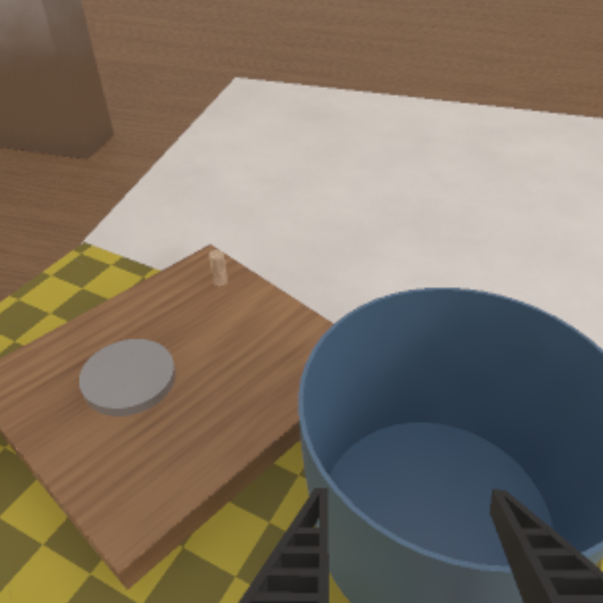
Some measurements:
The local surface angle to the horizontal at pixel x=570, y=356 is 88°.
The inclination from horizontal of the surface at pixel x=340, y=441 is 82°.
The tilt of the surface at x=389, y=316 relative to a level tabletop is 88°.
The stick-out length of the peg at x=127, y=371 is 6 mm.
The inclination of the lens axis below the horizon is 42°.
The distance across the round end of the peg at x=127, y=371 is 46 mm.
